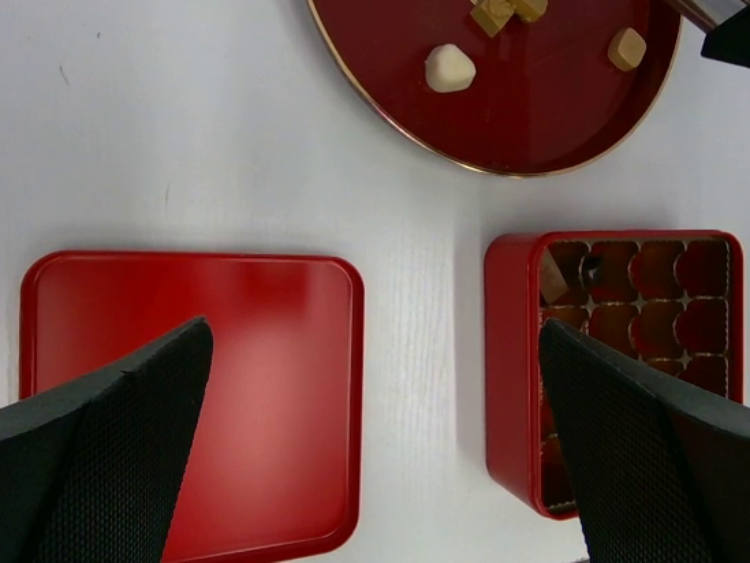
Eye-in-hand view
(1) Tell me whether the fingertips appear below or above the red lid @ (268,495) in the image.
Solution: In the image, the fingertips are above the red lid @ (268,495).
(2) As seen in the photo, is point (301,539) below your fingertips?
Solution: Yes.
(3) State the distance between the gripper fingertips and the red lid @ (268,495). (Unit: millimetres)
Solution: I'd put it at 225mm.
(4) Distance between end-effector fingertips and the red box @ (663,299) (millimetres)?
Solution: The red box @ (663,299) is 301mm away.
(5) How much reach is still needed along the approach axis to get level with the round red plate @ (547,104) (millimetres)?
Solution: I'd say 254mm.
